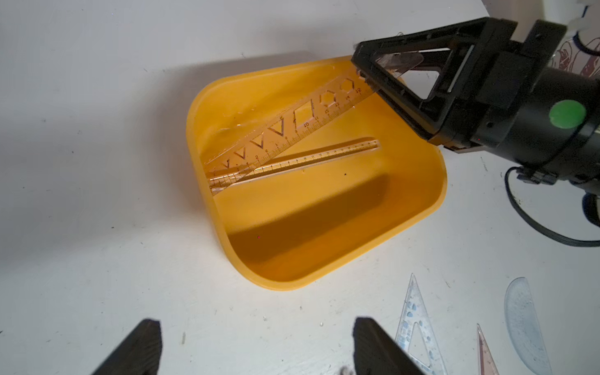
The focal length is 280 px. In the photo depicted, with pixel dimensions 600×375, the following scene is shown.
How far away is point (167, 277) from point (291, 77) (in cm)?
20.0

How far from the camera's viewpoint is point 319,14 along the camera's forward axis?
386 millimetres

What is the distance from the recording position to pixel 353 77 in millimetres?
245

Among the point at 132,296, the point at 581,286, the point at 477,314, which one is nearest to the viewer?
the point at 132,296

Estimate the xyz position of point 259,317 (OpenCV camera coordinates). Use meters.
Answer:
(-0.038, 0.107, 0.247)

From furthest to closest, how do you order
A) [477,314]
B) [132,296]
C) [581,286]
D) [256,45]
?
[581,286] → [477,314] → [256,45] → [132,296]

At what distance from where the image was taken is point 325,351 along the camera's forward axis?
0.878 ft

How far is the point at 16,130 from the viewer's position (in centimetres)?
19.2

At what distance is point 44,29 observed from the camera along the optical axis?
0.22 meters

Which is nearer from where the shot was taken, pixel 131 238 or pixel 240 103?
pixel 131 238

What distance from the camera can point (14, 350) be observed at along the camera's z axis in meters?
0.17

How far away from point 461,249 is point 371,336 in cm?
34.2

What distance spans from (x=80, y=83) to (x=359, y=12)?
0.39 meters

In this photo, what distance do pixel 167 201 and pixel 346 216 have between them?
0.19 meters

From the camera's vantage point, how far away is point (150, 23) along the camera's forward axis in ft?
0.88

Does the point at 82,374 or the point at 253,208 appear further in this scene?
the point at 253,208

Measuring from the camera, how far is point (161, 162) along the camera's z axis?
240 mm

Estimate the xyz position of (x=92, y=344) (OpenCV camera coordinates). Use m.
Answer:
(-0.152, 0.108, 0.187)

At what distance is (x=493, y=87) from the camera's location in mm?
168

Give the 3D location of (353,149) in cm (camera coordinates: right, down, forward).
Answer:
(6.1, -4.3, 33.9)

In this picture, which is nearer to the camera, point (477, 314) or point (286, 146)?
point (286, 146)

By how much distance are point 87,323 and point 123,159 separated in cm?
12.4

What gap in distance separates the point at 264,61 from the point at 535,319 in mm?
456
